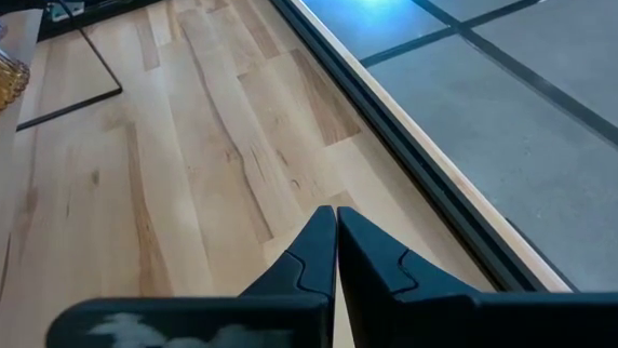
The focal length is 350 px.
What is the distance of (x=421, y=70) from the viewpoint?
5.681 feet

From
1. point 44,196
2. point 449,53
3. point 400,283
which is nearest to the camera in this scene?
point 400,283

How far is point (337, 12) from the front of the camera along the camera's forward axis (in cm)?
220.6

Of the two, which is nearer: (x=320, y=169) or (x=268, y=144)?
(x=320, y=169)

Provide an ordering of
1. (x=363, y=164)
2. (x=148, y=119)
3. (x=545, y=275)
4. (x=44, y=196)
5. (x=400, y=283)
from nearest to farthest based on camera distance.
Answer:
(x=400, y=283) < (x=545, y=275) < (x=363, y=164) < (x=44, y=196) < (x=148, y=119)

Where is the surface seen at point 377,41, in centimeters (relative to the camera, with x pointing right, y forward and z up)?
(38.5, 194.8, 74.2)

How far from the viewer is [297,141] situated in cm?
36.0

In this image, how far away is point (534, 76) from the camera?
1.593m

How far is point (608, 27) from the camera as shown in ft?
5.650

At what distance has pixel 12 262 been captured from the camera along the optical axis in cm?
31.7

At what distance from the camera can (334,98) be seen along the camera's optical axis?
1.280 ft

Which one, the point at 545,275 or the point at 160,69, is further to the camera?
the point at 160,69

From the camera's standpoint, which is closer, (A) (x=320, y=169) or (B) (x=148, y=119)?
(A) (x=320, y=169)

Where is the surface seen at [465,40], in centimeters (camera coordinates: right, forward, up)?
(82.8, 183.4, 70.7)

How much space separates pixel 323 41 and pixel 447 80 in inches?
55.21

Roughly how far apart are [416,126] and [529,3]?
2.175m

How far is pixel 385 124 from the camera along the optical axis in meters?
0.339

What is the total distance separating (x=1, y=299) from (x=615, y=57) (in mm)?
2204

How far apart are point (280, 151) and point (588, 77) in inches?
70.57

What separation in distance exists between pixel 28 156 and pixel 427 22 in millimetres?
2060

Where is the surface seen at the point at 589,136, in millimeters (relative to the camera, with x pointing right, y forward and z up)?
(1092, 1350, 145)

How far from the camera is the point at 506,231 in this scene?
25.7 centimetres

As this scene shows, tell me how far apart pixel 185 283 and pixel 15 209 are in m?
0.221
